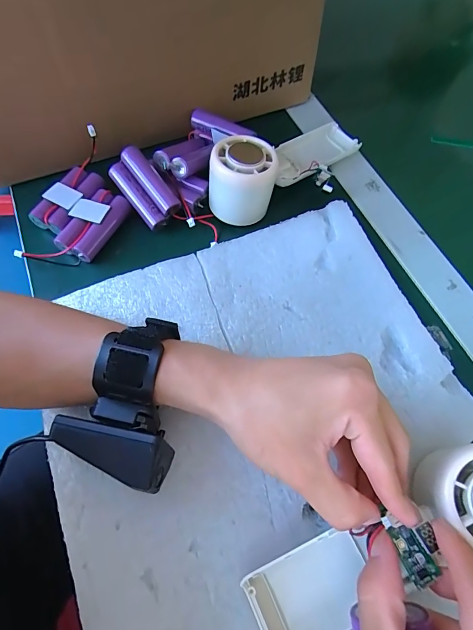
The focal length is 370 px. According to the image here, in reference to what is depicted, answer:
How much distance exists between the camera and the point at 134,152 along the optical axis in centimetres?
31.9

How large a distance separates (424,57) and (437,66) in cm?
6.0

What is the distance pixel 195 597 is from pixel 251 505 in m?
0.056

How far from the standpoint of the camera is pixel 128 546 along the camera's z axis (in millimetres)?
217

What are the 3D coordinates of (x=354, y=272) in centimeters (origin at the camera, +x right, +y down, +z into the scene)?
(9.7, -3.5, 30.4)

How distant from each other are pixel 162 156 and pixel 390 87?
1.524 m

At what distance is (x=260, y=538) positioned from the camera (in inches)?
8.74

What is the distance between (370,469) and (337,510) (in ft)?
0.085

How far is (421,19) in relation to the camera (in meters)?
1.169

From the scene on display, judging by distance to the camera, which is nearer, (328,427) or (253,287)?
(328,427)

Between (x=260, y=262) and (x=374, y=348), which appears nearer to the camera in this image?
(x=374, y=348)

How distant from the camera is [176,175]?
328 millimetres

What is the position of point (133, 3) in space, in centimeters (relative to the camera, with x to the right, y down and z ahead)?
(-7.3, -22.2, 26.3)

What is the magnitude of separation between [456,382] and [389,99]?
165.4 centimetres

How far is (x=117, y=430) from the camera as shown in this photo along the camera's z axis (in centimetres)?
21.1

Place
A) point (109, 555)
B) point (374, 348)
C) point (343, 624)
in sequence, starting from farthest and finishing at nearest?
point (374, 348)
point (109, 555)
point (343, 624)

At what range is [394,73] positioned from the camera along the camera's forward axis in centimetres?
136.8

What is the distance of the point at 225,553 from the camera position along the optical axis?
21.8 centimetres

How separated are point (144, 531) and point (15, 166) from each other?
1.057ft

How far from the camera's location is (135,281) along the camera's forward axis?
301mm

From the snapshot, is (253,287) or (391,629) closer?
(391,629)

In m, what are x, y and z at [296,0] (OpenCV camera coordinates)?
(0.052, -0.277, 0.326)

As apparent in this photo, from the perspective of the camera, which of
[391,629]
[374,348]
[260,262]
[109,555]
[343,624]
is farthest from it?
[260,262]
